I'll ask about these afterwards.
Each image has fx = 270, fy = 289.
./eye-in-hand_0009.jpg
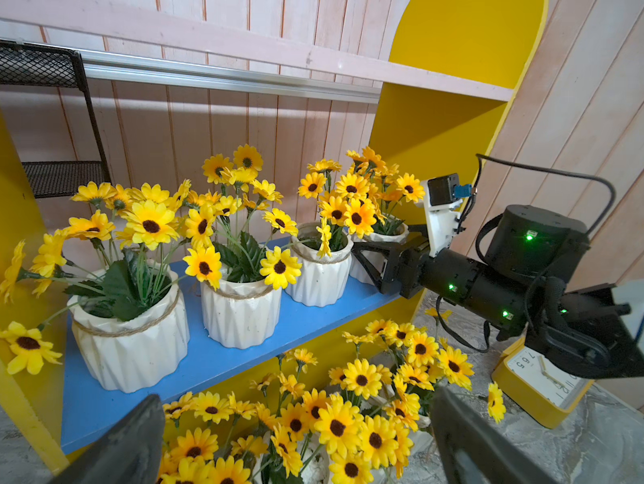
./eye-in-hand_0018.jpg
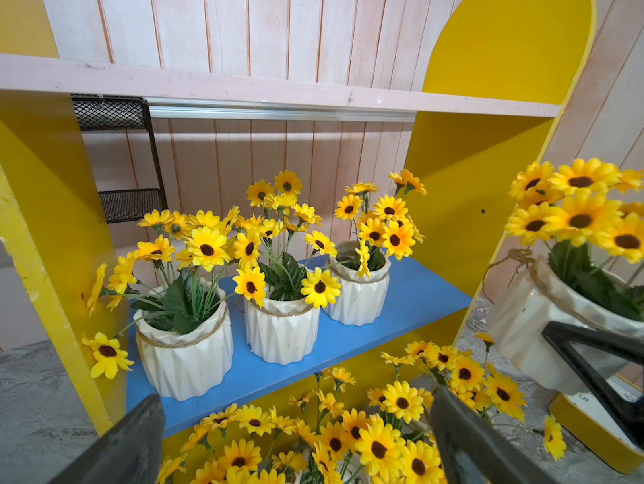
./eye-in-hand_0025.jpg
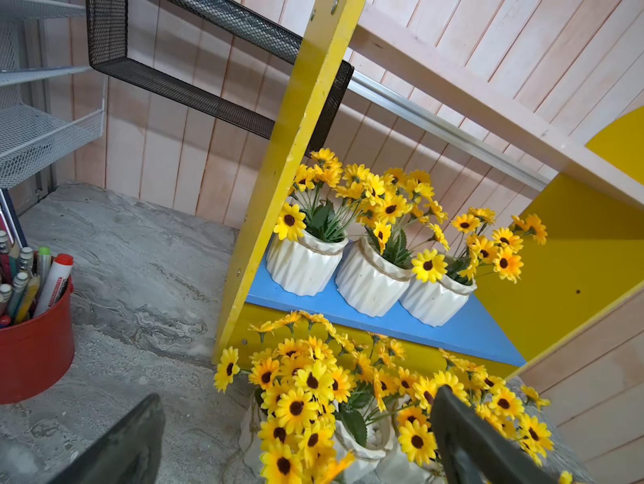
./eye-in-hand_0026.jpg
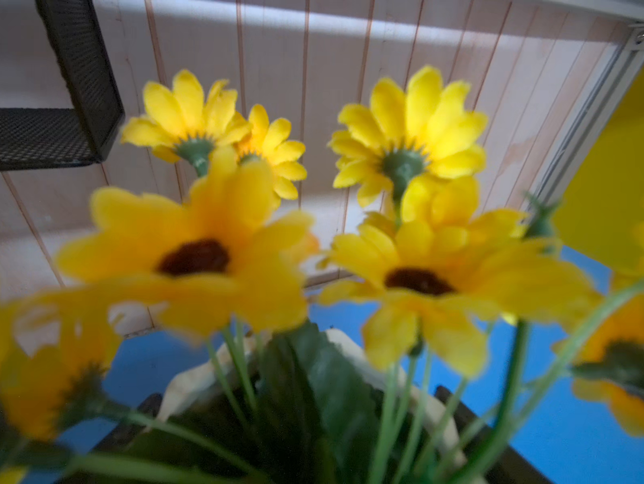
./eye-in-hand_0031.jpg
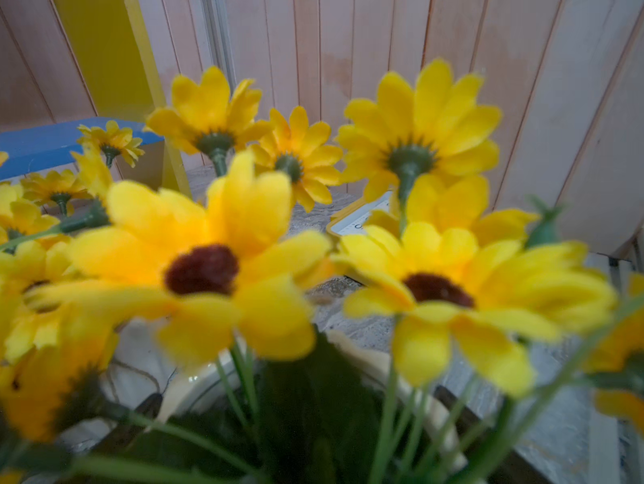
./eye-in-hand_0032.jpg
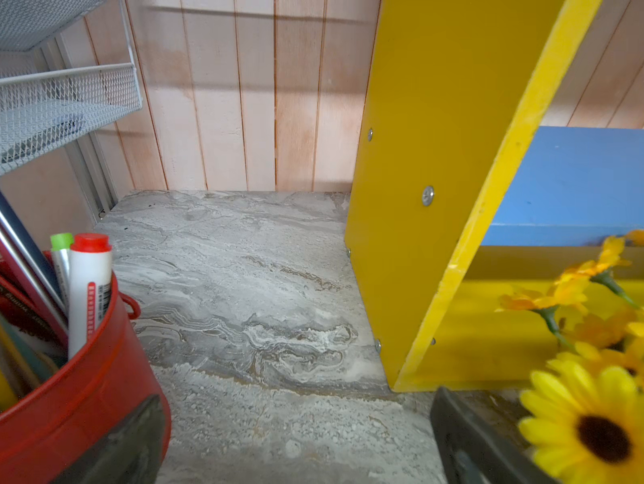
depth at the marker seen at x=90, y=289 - 4 in
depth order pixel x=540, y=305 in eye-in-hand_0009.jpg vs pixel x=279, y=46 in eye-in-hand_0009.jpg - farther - pixel x=540, y=305 in eye-in-hand_0009.jpg
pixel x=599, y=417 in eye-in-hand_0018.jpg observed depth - 17 in
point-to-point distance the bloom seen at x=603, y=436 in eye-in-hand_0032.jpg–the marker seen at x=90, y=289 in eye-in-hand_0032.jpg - 7 in
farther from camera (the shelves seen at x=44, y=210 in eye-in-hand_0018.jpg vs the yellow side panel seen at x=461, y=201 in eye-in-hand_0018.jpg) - the yellow side panel
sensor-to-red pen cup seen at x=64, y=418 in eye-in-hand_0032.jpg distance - 4 in
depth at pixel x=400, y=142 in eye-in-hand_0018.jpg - 29 in
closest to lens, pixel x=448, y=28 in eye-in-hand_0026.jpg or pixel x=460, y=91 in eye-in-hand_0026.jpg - pixel x=460, y=91 in eye-in-hand_0026.jpg
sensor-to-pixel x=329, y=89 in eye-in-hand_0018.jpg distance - 7 in
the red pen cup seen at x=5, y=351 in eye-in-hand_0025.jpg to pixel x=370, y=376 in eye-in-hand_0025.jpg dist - 14 in
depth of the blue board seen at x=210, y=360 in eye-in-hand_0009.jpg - 11 in
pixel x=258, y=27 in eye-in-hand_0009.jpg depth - 18 in
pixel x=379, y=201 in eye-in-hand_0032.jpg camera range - 10 in
